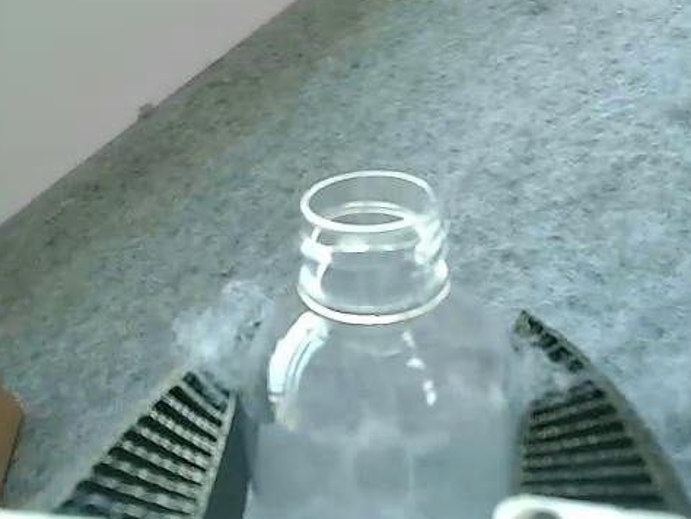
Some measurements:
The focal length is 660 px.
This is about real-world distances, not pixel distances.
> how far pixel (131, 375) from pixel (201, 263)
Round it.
3 inches
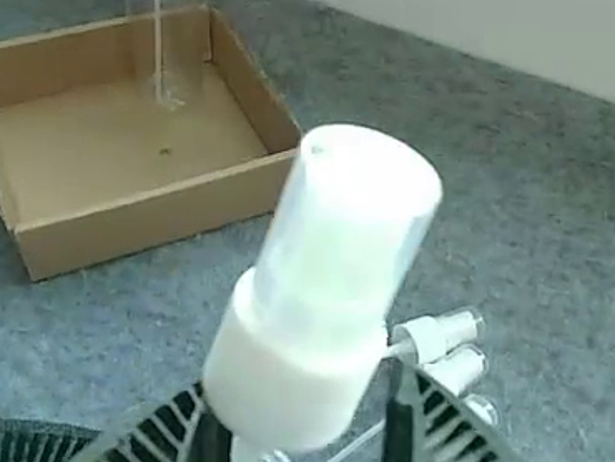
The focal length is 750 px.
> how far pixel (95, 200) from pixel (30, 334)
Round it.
3 inches
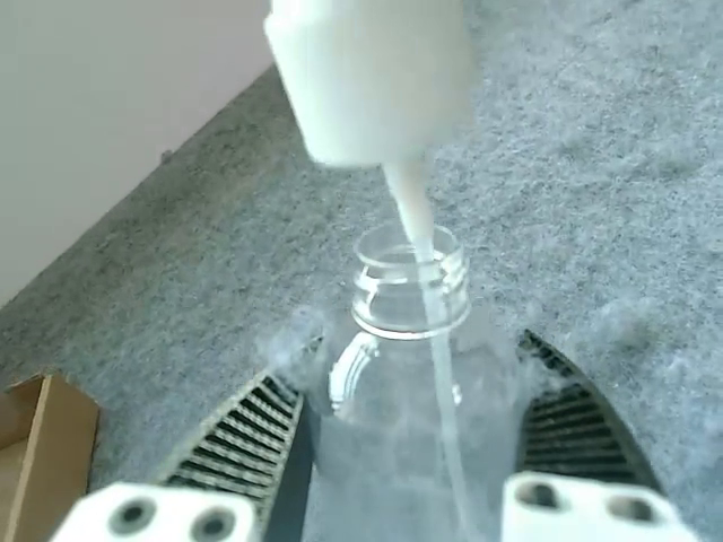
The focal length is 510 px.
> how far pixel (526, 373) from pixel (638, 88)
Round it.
11 inches
